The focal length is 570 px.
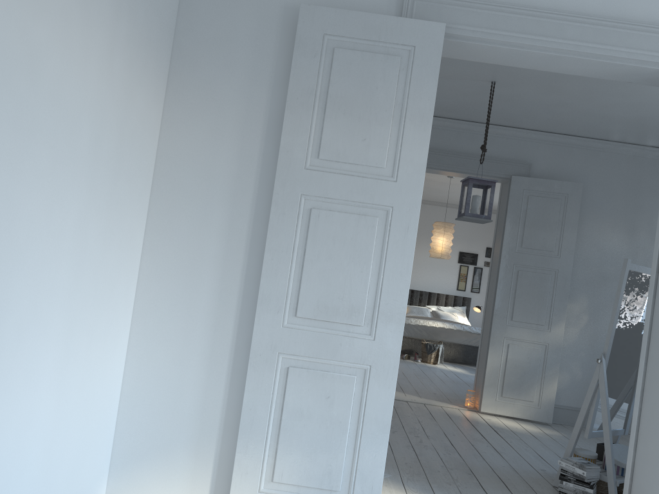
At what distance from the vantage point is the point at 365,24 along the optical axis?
102 inches

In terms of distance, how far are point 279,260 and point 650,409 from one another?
194 cm

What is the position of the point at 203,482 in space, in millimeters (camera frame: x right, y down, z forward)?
(-575, 1030, 2607)

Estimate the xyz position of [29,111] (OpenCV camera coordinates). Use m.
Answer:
(-0.82, -0.40, 1.56)

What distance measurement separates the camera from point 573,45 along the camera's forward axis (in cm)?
263

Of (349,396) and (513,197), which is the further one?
(513,197)

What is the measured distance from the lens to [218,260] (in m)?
2.63

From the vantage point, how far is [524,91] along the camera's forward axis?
15.0 feet

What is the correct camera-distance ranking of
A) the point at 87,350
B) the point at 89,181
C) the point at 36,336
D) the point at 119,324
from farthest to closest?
the point at 119,324 > the point at 87,350 > the point at 89,181 > the point at 36,336

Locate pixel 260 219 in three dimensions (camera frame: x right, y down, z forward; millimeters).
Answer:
(-320, -178, 2639)

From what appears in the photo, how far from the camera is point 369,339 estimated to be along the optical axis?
2.55 metres

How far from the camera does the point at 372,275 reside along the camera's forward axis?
101 inches

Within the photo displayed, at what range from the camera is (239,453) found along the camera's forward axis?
2537 millimetres

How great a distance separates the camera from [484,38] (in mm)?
2646

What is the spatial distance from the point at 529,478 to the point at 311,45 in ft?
9.90

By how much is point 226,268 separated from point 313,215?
0.47m

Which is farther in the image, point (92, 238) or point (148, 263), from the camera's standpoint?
point (148, 263)

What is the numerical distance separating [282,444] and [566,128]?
14.1ft

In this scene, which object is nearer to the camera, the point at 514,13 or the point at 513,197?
the point at 514,13

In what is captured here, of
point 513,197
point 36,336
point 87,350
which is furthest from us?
point 513,197

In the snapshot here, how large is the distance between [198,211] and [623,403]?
2997mm

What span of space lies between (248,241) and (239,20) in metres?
1.03

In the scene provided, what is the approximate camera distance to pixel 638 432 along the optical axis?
9.45 feet
